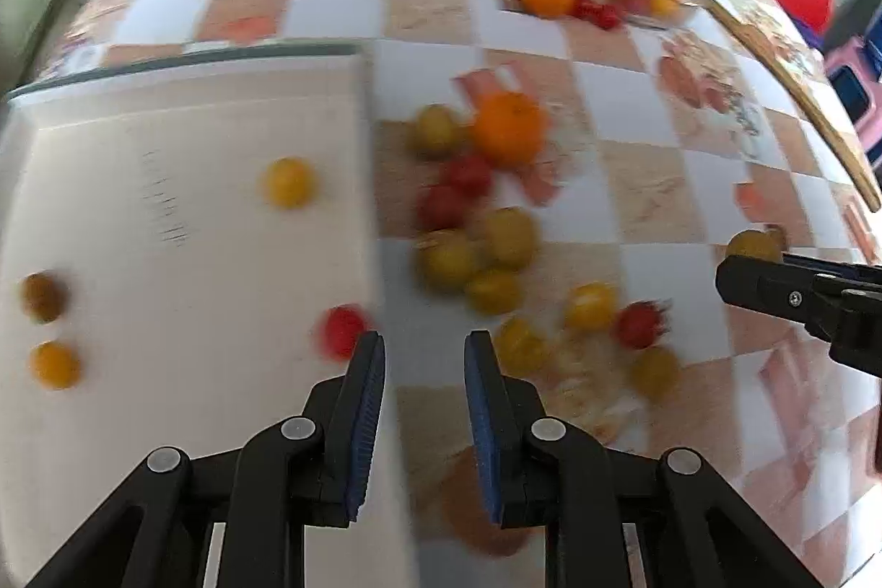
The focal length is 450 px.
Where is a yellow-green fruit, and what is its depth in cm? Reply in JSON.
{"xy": [494, 291], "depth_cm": 17.8}
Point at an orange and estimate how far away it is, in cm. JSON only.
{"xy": [510, 122], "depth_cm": 20.2}
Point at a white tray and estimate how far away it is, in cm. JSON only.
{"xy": [121, 184], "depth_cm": 18.5}
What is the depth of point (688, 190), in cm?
23.6
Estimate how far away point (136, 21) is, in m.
0.241
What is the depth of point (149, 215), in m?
0.181
